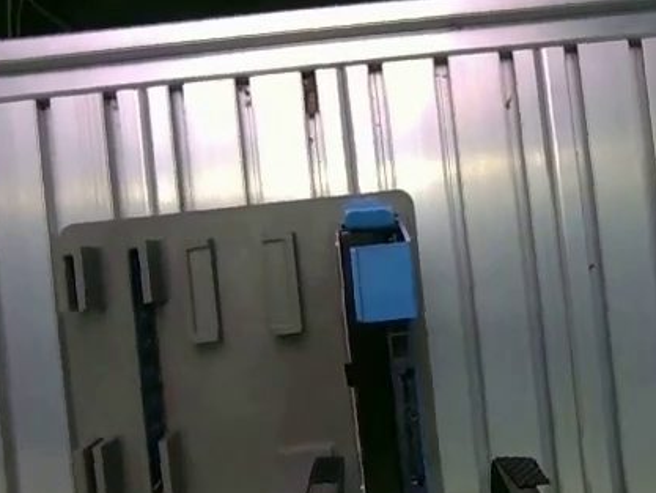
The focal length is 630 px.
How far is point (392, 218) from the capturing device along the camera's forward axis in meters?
0.208

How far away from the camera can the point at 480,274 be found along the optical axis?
0.368 metres

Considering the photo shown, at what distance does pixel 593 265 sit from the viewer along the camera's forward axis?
368 millimetres

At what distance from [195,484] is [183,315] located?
3.84 inches

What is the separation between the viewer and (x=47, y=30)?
124.1 cm

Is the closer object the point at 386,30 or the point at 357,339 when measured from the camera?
the point at 357,339

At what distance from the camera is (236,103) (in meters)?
0.380

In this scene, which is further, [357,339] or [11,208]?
[11,208]

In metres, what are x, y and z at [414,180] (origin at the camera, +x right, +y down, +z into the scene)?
(0.052, -0.039, 0.370)

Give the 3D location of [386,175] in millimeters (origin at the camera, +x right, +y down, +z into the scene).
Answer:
(35, -43, 375)

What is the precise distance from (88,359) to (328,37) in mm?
237

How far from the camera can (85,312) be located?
37.3 centimetres

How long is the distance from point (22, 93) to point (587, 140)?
34.2 cm

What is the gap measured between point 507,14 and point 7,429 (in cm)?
38.9

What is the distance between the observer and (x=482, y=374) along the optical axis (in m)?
0.368

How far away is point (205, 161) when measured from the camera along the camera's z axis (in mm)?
379

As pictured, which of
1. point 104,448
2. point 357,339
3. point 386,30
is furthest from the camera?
point 386,30
